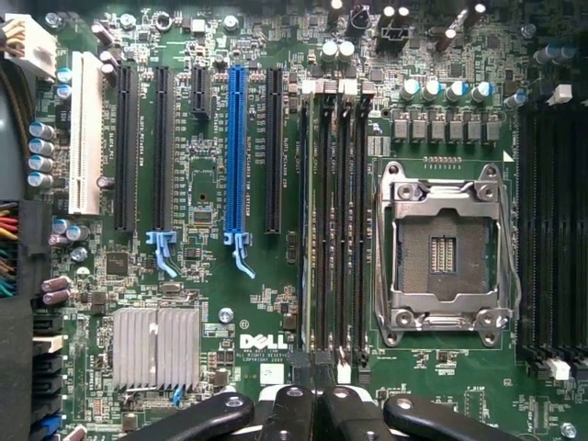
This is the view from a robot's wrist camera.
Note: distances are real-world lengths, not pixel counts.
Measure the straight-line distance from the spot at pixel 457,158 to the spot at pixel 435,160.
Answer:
About 1.4cm
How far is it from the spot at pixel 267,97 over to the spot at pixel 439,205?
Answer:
About 11.2cm
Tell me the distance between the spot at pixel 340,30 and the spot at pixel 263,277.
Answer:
About 14.9cm
